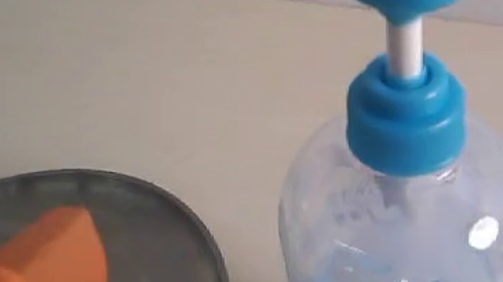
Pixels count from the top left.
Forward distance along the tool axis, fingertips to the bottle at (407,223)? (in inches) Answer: About 2.6 in
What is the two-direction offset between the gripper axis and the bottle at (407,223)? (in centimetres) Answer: 2.3 cm to the right; 3.8 cm down
